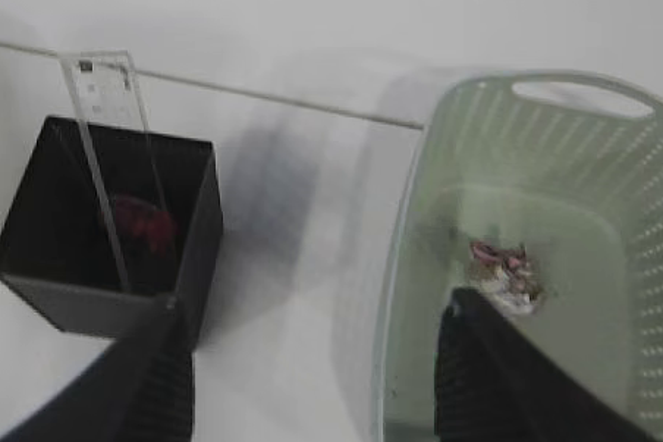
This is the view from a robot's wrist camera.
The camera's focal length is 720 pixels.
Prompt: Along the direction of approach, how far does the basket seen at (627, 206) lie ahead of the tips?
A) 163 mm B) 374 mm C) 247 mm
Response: C

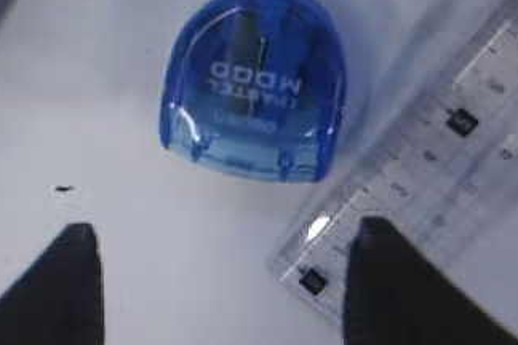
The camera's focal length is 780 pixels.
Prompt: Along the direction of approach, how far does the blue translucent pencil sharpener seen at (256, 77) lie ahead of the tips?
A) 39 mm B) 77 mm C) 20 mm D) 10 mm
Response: A

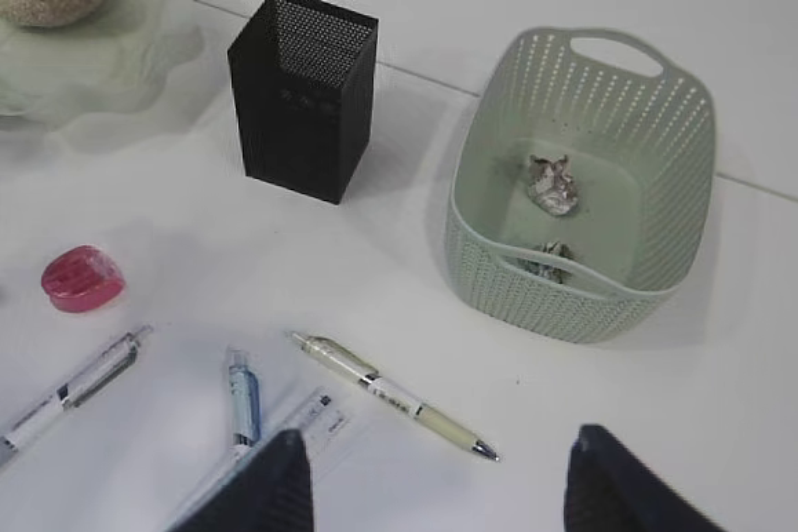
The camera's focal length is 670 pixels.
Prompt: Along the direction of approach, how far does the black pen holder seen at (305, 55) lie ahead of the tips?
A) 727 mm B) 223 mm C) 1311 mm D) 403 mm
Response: D

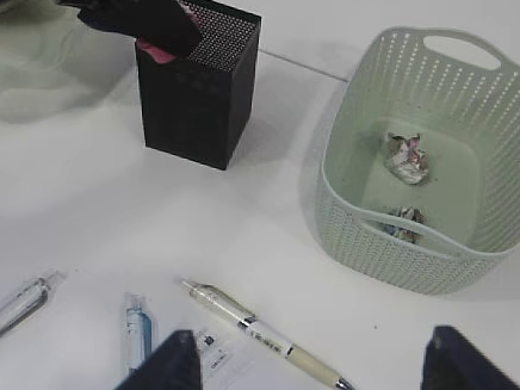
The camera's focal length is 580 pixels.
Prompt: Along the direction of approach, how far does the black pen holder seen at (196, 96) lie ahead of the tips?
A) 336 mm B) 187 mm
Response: A

